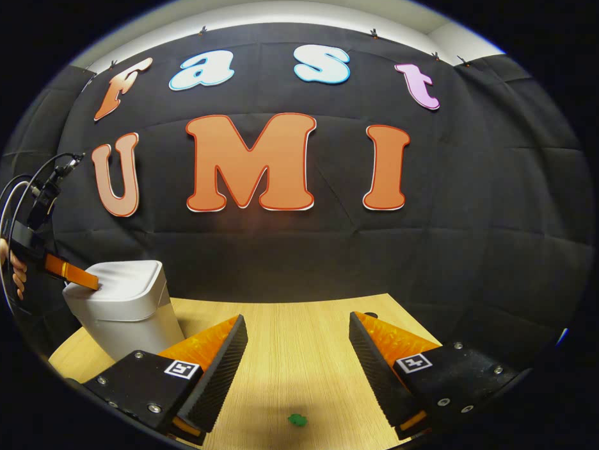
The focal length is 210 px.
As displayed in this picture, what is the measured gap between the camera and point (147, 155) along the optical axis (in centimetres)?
48.5

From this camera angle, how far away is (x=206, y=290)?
2.041 feet

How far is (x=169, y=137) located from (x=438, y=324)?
147.7 cm

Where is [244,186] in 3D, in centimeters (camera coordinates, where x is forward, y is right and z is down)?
(54.9, -15.3, -12.3)

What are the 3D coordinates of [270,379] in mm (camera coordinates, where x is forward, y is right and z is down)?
(320, -57, 375)

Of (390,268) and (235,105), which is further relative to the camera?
(390,268)

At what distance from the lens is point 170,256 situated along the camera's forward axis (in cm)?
57.8

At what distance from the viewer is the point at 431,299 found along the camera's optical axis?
0.740 meters

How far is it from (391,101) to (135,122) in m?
0.852

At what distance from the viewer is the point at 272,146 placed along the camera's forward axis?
1.733 ft

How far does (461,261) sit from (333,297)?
628 mm

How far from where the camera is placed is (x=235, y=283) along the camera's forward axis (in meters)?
0.624

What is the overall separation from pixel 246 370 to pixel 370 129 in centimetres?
80.8

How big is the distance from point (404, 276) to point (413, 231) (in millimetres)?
199

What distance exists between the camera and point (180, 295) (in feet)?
2.033

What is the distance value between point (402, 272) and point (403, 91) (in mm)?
761

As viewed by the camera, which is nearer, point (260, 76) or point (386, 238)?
point (260, 76)

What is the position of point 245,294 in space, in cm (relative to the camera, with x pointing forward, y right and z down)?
(63.9, -18.0, 26.5)

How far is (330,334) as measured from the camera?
18.58 inches

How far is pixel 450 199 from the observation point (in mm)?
634
